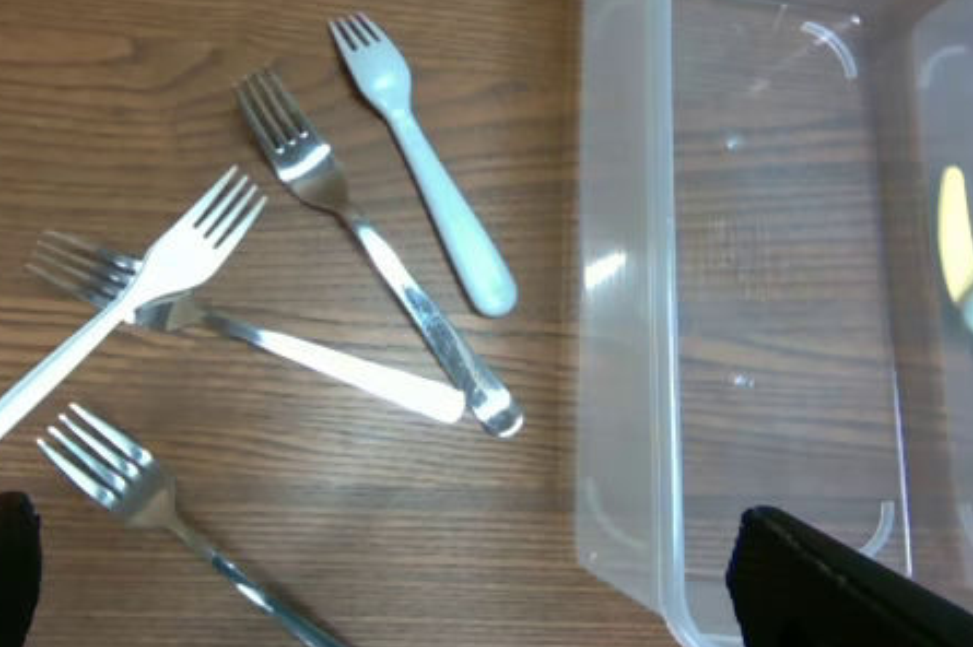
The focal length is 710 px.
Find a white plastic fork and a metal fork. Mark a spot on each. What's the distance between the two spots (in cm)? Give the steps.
White plastic fork: pixel (195, 245), depth ≈ 30.4 cm
Metal fork: pixel (302, 158), depth ≈ 31.5 cm
Offset in the image plane ≈ 5.9 cm
Depth offset = 31.5 − 30.4 = 1.1 cm
Straight-line distance = √(offset in the image plane² + depth offset²) = √(5.9² + 1.1²) = 6.0 cm
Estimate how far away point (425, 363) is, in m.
0.309
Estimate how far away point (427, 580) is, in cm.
28.9
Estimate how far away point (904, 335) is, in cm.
34.7
